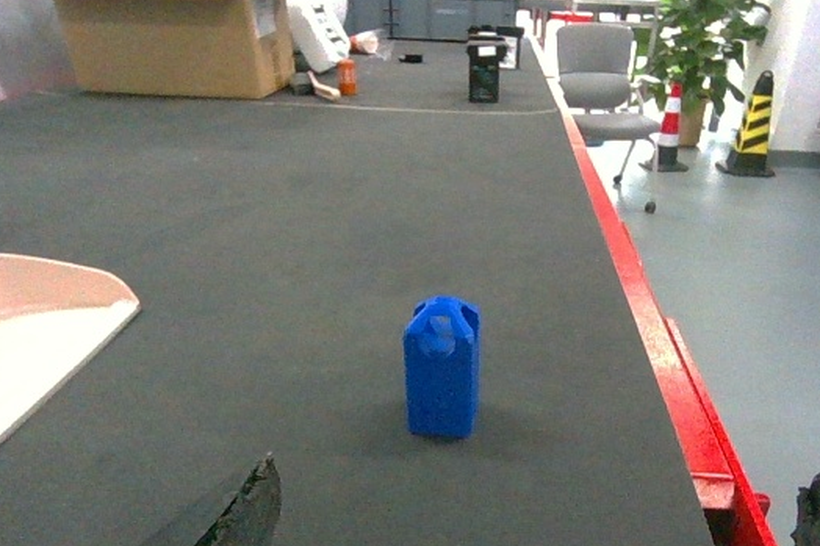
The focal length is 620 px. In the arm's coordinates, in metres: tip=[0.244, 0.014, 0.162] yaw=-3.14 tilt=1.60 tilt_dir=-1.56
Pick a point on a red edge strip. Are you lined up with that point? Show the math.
Red edge strip: pixel (703, 437)
Going straight down, the gripper lands: below the picture
Offset right in the picture ~ 0.152 m
Offset up in the picture ~ 0.300 m
Picture right, in the arm's axes = (cos(yaw), sin(yaw)) = (cos(-3.14), sin(-3.14)) = (-1.000, -0.002)
Picture up, in the arm's axes = (-sin(yaw), cos(yaw)) = (0.002, -1.000)
Move = offset right * picture right + offset up * picture up = 0.152 * (-1.000, -0.002) + 0.300 * (0.002, -1.000) = (-0.151, -0.300) m
Target = tip + move = (0.244, 0.014) + (-0.151, -0.300) = (0.093, -0.286) m
Length of the move = sqrt((-0.151)**2 + (-0.300)**2) = 0.336 m
Lined up (within 0.02 m)? 0.336 >= 0.02, so no
